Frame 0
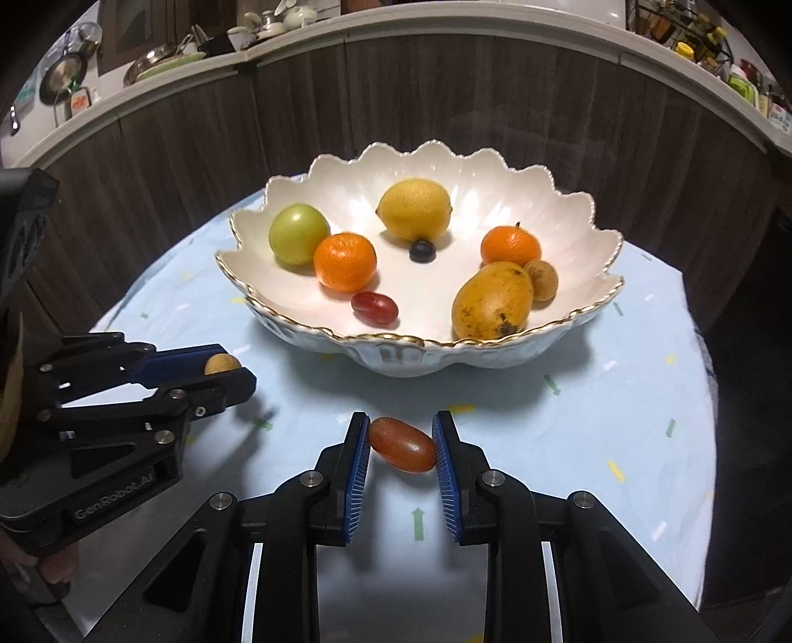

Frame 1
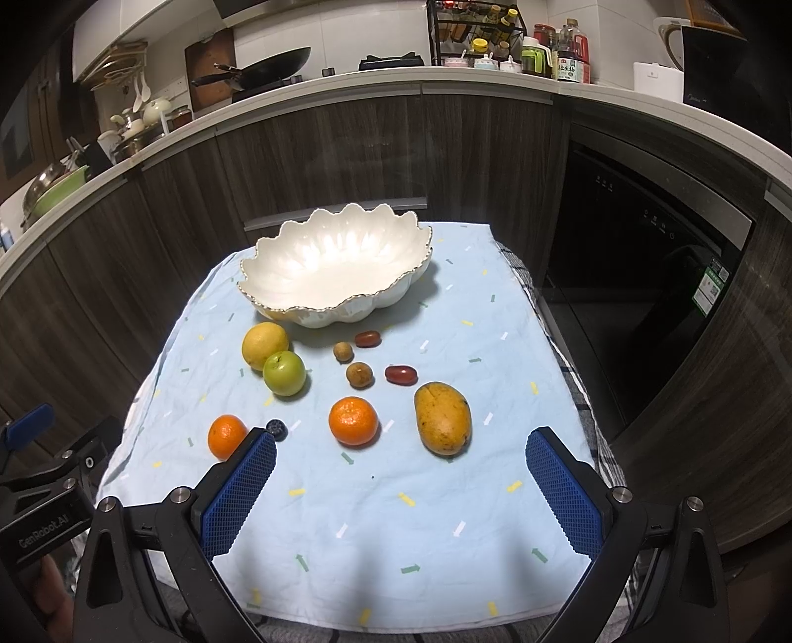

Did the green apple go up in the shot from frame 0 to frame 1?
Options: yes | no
no
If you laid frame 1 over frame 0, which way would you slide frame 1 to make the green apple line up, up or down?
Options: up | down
up
